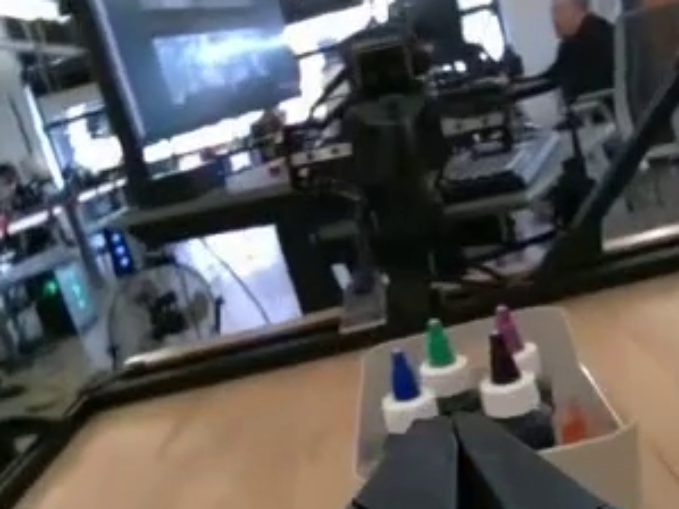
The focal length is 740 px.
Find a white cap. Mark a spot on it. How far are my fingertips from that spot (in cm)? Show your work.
Where the fingertips would meet: pixel (444, 434), depth: about 11.0 cm
White cap: pixel (514, 398), depth: about 37.5 cm
Forward = object depth - fingertip depth = 37.5 - 11.0 = 26.5 cm
Right of the fingertips: about 6.0 cm
Down from the fingertips: about 2.8 cm
Straight-line distance = sqrt(forward^2 + right^2 + down^2) = sqrt(26.5^2 + 6.0^2 + 2.8^2) = 27.3 cm
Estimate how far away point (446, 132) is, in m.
0.584
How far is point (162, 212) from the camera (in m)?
1.298
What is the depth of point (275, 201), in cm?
119.0
